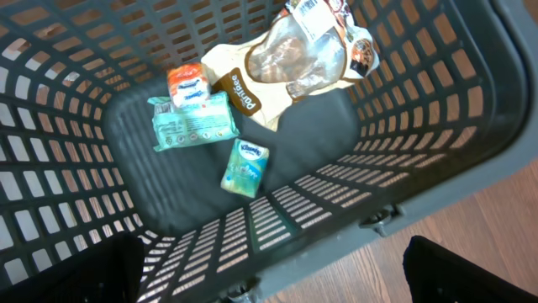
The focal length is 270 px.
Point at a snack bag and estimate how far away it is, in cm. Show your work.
Location: (313, 55)
Opposite edges: (230, 98), (353, 22)
Apparent size = sqrt((353 - 230)^2 + (98 - 22)^2) = 145 px
Actual size: about 18.8 cm
Distance from the camera = focal length * actual size / apparent size = 270 * 18.8 / 145 = 35.0 cm
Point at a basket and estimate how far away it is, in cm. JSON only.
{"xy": [387, 146], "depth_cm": 33.1}
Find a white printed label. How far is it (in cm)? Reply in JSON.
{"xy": [313, 15], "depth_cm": 32.4}
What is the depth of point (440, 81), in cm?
26.2
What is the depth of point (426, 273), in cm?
8.3
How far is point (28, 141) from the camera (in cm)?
25.6
